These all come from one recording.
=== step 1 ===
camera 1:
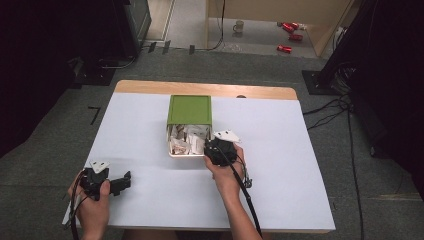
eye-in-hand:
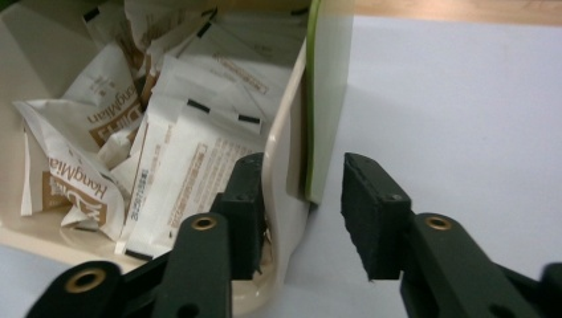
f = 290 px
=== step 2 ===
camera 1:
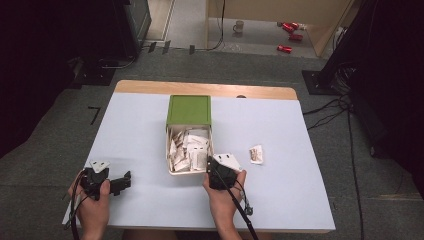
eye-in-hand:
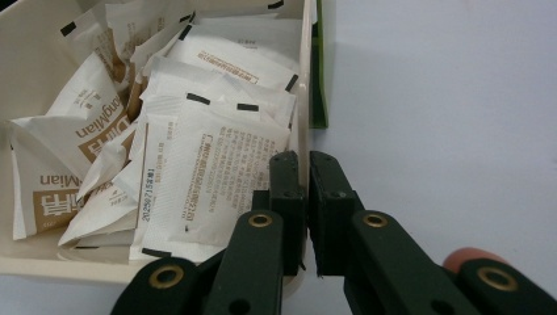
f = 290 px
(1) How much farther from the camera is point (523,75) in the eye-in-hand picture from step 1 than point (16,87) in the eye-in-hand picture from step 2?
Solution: 118mm.
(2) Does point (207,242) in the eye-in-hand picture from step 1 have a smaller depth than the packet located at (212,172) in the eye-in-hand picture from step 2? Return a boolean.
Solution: True
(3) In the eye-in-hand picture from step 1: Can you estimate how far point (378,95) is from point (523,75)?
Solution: Around 114mm.
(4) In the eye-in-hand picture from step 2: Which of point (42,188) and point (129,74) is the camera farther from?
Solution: Point (129,74).
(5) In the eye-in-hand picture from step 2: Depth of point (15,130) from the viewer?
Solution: Around 104mm.
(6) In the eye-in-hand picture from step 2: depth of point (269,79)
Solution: Around 129mm.
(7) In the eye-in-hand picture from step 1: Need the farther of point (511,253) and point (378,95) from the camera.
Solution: Point (378,95).
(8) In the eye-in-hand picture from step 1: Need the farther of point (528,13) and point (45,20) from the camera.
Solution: Point (528,13).
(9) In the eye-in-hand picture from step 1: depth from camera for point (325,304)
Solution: Around 149mm.
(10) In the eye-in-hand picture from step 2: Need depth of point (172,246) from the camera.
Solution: Around 94mm.
